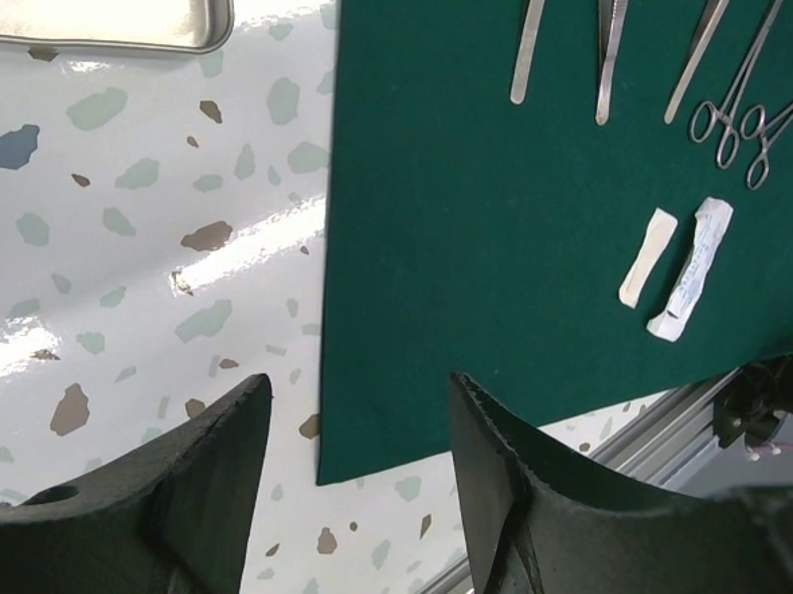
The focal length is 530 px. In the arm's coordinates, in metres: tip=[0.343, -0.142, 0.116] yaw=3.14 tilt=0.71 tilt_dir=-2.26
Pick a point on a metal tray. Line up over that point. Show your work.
Metal tray: at (175, 8)
Going straight down, the gripper lands at: (257, 283)
Gap right in the picture ≈ -0.023 m
Gap up in the picture ≈ 0.107 m
Picture right, in the arm's axes = (cos(yaw), sin(yaw)) = (cos(3.14), sin(3.14)) = (-1.000, 0.002)
Picture up, in the arm's axes = (-sin(yaw), cos(yaw)) = (-0.002, -1.000)
Move = gap right · picture right + gap up · picture up = -0.023 · (-1.000, 0.002) + 0.107 · (-0.002, -1.000) = (0.023, -0.107) m
New position = tip + move = (0.343, -0.142) + (0.023, -0.107) = (0.366, -0.249) m
Distance to move = √(0.023² + (-0.107)²) = 0.109 m
Lined up to begin with (within 0.02 m)? 0.109 ≥ 0.02, so no
